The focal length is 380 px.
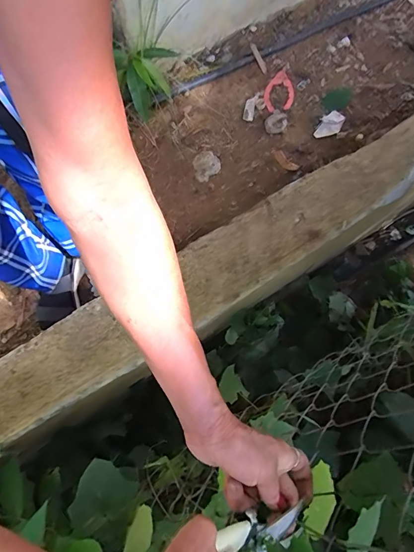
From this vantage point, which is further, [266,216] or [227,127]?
[227,127]

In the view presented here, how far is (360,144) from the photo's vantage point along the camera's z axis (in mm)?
1079

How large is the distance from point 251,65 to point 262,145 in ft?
0.91

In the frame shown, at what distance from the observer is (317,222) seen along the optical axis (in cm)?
85.3

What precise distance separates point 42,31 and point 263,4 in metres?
1.31

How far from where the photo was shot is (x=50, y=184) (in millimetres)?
250

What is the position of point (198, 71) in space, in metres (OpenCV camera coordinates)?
(-0.025, -0.624, 1.153)

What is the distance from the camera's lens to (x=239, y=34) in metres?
1.21

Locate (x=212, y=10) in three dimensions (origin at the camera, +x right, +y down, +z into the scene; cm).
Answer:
(1.5, -77.5, 110.4)

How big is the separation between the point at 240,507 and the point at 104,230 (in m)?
0.26

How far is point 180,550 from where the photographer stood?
0.831ft

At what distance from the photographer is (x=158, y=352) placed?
0.977 ft

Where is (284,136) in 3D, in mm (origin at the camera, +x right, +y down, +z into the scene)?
(226, -407, 1103)

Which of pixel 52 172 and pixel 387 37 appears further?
pixel 387 37

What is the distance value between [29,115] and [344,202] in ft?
2.58

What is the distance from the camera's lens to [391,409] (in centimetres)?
79.8

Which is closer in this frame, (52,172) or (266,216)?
(52,172)

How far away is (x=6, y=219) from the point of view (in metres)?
0.72

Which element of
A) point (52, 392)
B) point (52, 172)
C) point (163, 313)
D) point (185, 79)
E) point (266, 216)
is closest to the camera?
point (52, 172)

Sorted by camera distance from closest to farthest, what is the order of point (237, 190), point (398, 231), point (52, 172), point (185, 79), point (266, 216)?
point (52, 172) < point (266, 216) < point (237, 190) < point (185, 79) < point (398, 231)

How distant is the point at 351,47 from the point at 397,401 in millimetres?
1088

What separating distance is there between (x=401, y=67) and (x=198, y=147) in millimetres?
735

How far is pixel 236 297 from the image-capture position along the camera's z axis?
2.620ft
